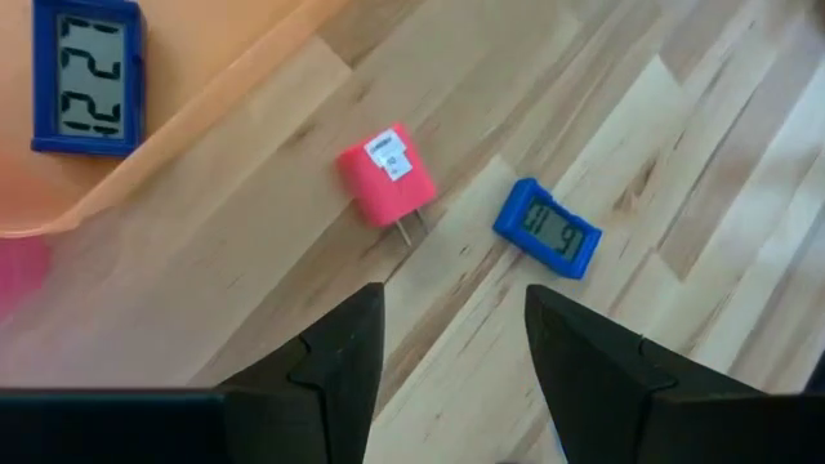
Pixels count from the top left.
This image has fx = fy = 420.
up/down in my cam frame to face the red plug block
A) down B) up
B)
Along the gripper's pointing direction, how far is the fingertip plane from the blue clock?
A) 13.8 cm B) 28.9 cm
A)
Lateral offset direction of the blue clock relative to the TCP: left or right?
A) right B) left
A)
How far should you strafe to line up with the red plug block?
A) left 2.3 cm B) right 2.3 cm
A)
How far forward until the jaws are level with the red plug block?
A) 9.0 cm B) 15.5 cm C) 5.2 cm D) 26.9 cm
A)
